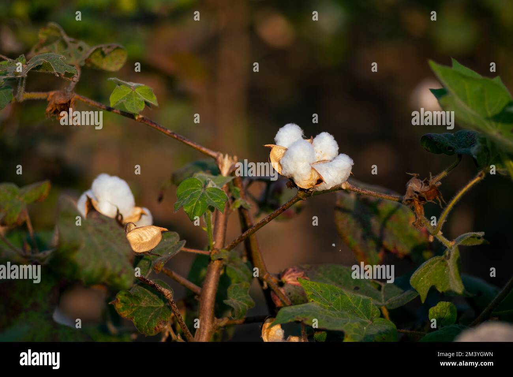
**Let me know the depth of the thin branch @ column 135, row 118. Answer in metres. Answer in JSON.**
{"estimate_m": 0.740}

**Kindly provide the distance between the dried seed pod @ column 143, row 237 and the brown woody stem @ column 171, row 304. Answer in metres. Answer in JSON.**
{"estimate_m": 0.064}

**If I drew a straight line from the green leaf @ column 351, row 286 to the thin branch @ column 135, row 118, how long would it be, in metres? Answer in JSON.**
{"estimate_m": 0.269}

**Let me know the depth of the open cotton boll @ column 113, row 195. Answer in metres. Answer in JSON.**
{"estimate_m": 0.772}

